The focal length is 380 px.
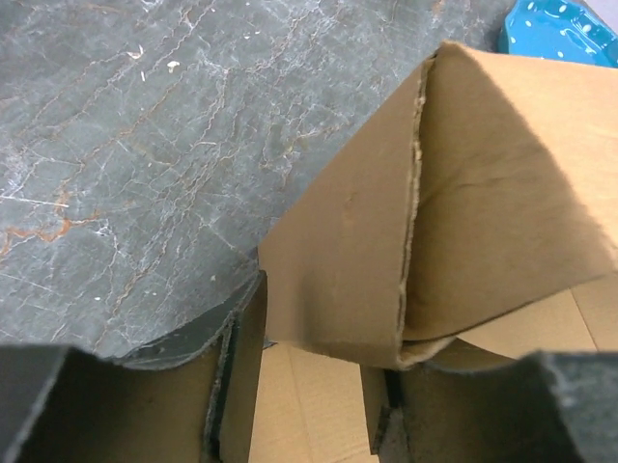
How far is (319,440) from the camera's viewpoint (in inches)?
8.62

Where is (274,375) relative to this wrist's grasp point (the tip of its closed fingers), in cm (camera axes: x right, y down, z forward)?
(-2.2, 6.6, 7.3)

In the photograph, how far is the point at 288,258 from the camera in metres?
0.166

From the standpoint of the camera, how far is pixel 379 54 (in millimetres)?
334

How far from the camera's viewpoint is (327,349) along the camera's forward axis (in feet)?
0.376

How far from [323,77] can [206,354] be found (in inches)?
10.97

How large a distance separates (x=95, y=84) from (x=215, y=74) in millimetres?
79

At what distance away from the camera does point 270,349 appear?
0.742 feet

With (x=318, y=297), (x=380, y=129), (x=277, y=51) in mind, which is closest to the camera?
(x=380, y=129)

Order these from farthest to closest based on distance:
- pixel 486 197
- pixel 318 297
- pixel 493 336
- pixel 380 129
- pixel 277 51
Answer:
pixel 277 51 → pixel 493 336 → pixel 318 297 → pixel 380 129 → pixel 486 197

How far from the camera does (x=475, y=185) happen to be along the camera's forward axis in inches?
2.79

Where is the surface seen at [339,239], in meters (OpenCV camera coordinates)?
(0.007, 0.002, 0.113)

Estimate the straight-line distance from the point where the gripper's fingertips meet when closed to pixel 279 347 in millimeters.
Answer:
96

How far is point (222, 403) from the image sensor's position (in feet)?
0.264

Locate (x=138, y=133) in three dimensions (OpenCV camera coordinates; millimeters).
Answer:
(-113, -64, 242)

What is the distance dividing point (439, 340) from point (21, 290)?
21.6cm

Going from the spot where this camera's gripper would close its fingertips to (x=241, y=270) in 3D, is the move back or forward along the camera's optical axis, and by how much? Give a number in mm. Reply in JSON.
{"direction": "forward", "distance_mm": 87}

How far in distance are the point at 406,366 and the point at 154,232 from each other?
19.4cm

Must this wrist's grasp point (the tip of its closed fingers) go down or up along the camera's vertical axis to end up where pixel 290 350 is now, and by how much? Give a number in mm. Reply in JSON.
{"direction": "down", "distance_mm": 53}

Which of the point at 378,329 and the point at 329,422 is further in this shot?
the point at 329,422

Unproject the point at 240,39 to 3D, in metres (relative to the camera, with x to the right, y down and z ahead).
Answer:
(-0.057, -0.150, 0.291)

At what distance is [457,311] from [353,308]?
0.103 ft

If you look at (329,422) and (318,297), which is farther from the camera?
(329,422)

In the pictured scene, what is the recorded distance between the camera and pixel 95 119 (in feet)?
0.775

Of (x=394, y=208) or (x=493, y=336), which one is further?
(x=493, y=336)

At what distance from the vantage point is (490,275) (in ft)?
0.218

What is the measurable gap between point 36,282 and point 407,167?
209mm
